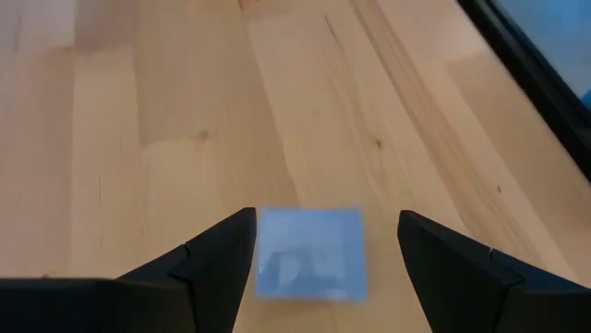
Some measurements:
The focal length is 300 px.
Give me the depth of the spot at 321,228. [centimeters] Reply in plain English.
The range from the camera to the spot at 321,228 is 15.5 centimeters.

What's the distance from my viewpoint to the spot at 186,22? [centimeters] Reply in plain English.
The spot at 186,22 is at a depth of 25.6 centimeters.

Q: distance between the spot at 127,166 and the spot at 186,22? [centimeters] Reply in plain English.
The Euclidean distance from the spot at 127,166 to the spot at 186,22 measures 13.7 centimeters.

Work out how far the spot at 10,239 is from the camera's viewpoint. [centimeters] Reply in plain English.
From the lens, the spot at 10,239 is about 18.2 centimeters away.

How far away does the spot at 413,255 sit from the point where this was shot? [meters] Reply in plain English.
The spot at 413,255 is at a depth of 0.093 meters.

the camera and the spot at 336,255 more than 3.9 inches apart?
yes

